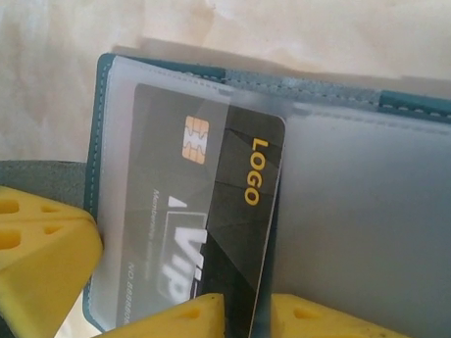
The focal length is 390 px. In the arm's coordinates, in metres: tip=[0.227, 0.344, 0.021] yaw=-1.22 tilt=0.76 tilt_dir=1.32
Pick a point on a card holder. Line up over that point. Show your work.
Card holder: pixel (417, 225)
Where the gripper would land: (249, 311)
Offset right in the image ≈ 0.037 m
Offset up in the image ≈ 0.025 m
Image right, in the arm's axes = (cos(yaw), sin(yaw)) = (cos(-1.22), sin(-1.22)) = (0.344, -0.939)
Image up, in the arm's axes = (-sin(yaw), cos(yaw)) = (0.939, 0.344)
Move = offset right · image right + offset up · image up = 0.037 · (0.344, -0.939) + 0.025 · (0.939, 0.344) = (0.036, -0.026) m
New position = tip + move = (0.227, 0.344) + (0.036, -0.026) = (0.263, 0.318) m
Distance to move = √(0.036² + (-0.026)²) = 0.044 m
Already lined up (within 0.02 m)? 0.044 ≥ 0.02, so no
